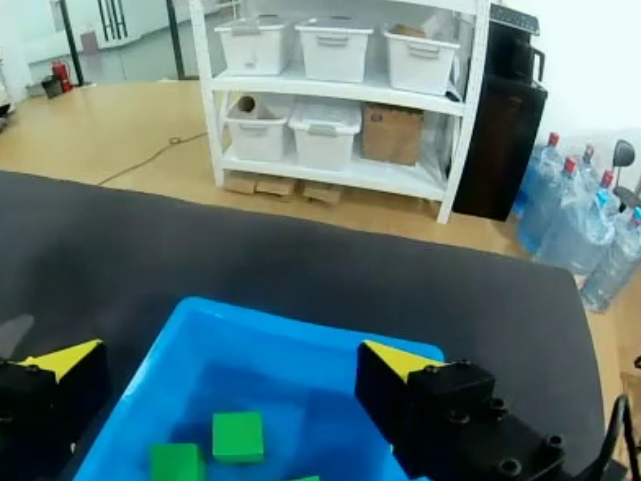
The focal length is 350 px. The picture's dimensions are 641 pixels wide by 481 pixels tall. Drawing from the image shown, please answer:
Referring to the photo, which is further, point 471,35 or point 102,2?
point 102,2

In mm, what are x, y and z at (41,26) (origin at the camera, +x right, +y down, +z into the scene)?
(-3093, -2549, 2452)

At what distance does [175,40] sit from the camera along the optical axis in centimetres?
268.3

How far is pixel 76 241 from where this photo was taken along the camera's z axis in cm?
33.4

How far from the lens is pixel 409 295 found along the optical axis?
1.033 feet

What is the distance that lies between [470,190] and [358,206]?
1.741ft

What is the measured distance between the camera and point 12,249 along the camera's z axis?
0.312 meters

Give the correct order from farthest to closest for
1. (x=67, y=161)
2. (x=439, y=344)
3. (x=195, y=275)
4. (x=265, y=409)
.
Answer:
(x=67, y=161), (x=195, y=275), (x=439, y=344), (x=265, y=409)

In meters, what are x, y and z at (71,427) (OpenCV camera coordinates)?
(-0.064, 0.053, 0.066)

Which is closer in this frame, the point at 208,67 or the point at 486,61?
the point at 486,61

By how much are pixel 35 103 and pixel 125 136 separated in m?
2.239

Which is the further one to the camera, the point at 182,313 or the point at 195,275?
the point at 195,275

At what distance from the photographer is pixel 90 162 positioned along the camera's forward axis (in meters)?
1.773

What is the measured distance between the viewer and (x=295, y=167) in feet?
4.949

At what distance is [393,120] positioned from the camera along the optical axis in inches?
55.18

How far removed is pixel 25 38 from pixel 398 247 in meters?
4.858

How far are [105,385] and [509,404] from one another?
287mm

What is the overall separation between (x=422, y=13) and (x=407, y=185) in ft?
2.772

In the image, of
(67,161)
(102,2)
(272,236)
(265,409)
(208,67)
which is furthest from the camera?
(102,2)

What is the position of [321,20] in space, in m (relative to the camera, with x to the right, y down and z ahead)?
(0.050, -0.948, 1.291)

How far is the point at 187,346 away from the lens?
8.12 inches

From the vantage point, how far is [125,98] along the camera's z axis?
8.477ft

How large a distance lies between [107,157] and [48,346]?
2.011m
